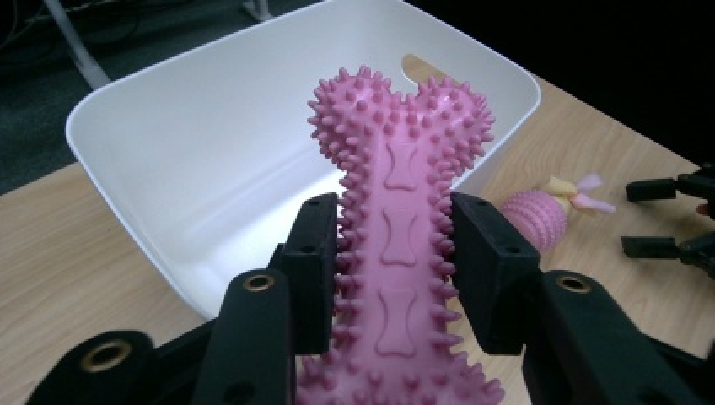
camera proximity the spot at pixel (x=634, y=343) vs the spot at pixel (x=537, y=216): the spot at pixel (x=634, y=343)
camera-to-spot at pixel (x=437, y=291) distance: 0.075 m
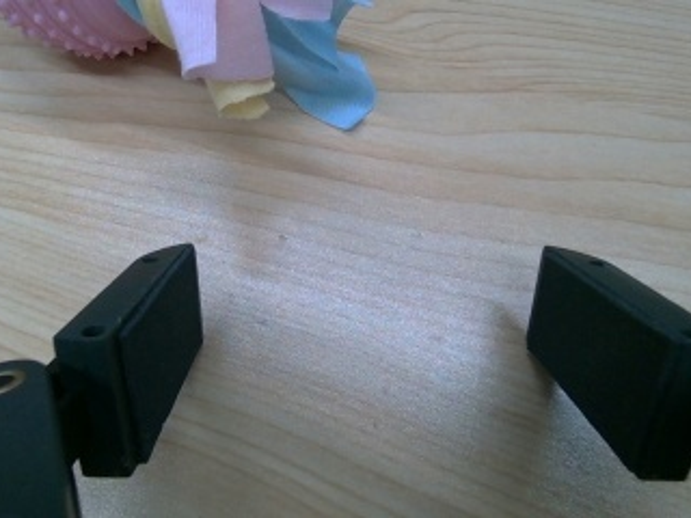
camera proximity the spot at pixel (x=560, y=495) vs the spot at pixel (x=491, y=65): the spot at pixel (x=560, y=495)
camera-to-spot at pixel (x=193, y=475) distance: 0.088 m
